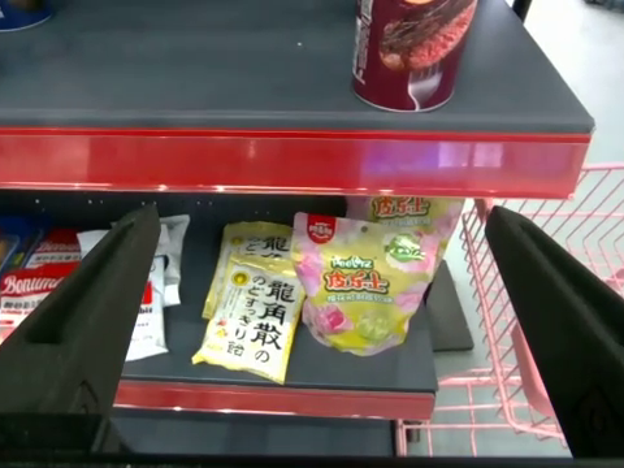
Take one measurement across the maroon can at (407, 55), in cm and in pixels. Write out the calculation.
True size ≈ 5.9 cm
Opposite edges: (355, 55), (460, 55)
Apparent size = 460 − 355 = 105 px
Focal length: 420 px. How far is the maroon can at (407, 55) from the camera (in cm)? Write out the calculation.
Depth = focal length × true size / apparent size = 420 × 5.9 / 105 = 23.6 cm
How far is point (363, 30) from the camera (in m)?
0.238
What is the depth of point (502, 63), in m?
0.295
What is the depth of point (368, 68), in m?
0.249
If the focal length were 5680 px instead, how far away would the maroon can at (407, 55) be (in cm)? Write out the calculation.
Depth = focal length × true size / apparent size = 5680 × 5.9 / 105 = 319.2 cm
